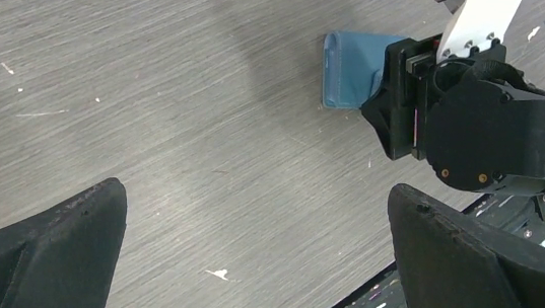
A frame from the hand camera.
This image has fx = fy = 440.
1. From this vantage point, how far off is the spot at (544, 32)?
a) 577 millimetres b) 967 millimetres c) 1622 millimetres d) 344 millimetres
a
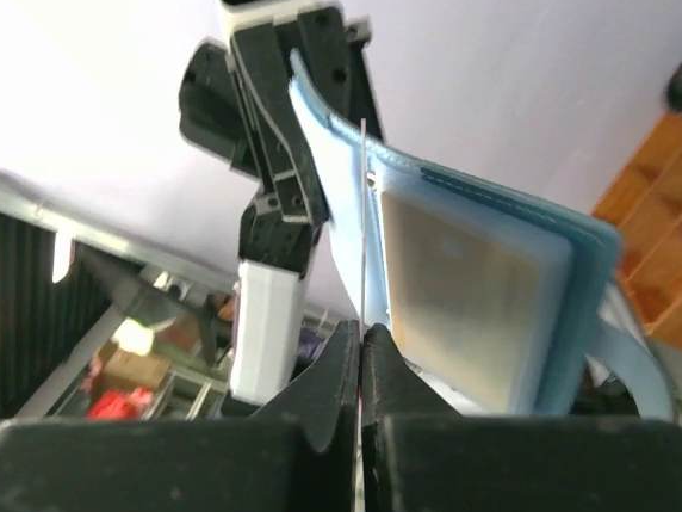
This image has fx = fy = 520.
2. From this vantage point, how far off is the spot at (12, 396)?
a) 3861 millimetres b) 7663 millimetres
a
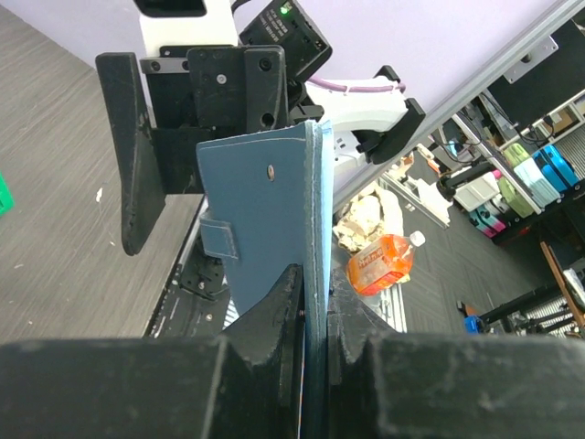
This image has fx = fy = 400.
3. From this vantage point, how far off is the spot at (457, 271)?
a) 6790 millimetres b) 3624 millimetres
b
